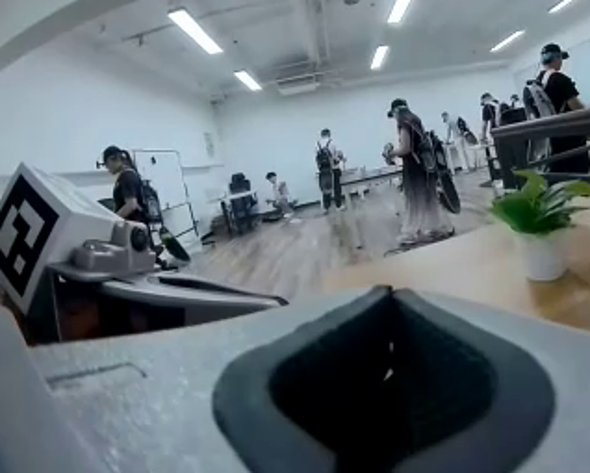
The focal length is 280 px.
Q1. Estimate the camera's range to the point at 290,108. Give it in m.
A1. 5.163

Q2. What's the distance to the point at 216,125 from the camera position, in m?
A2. 5.725

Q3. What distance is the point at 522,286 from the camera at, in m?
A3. 0.387

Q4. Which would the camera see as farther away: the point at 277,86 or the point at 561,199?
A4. point at 277,86

